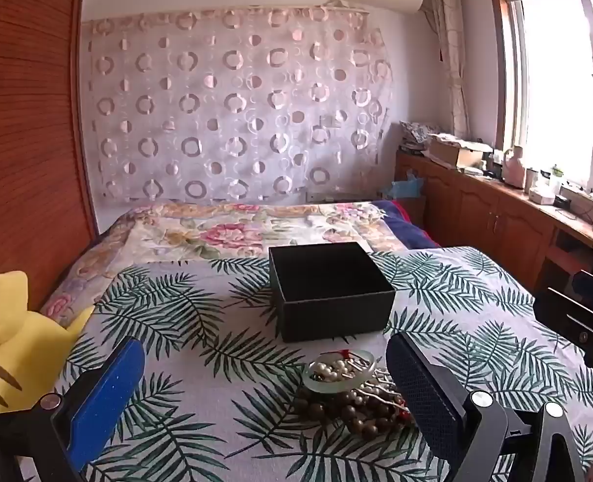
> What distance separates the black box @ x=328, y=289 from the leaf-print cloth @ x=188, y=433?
26.7 cm
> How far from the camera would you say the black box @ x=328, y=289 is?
41.7 cm
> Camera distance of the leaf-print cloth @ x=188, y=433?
20.8 cm
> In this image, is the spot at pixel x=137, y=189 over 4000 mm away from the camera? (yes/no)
no
